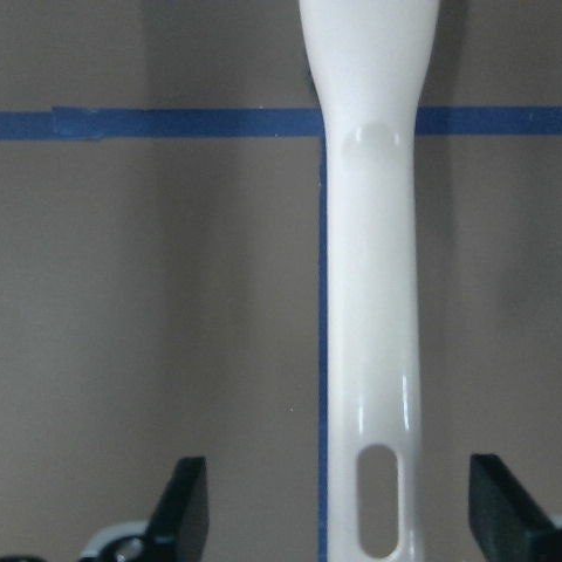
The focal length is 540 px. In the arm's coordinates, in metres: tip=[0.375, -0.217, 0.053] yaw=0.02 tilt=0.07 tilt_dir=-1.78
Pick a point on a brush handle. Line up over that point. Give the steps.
Brush handle: pixel (375, 293)
Spot straight below the gripper: (336, 466)
Offset right in the picture: about 0.012 m
Offset up in the picture: about 0.055 m
Picture right, in the arm's axes = (cos(yaw), sin(yaw)) = (cos(0.02), sin(0.02)) = (1.000, 0.020)
Picture up, in the arm's axes = (-sin(yaw), cos(yaw)) = (-0.020, 1.000)
Move = offset right * picture right + offset up * picture up = 0.012 * (1.000, 0.020) + 0.055 * (-0.020, 1.000) = (0.011, 0.055) m
Target = tip + move = (0.375, -0.217) + (0.011, 0.055) = (0.386, -0.162) m
Distance to move = sqrt(0.011^2 + 0.055^2) = 0.056 m
Already lined up (within 0.02 m)? 0.056 >= 0.02, so no
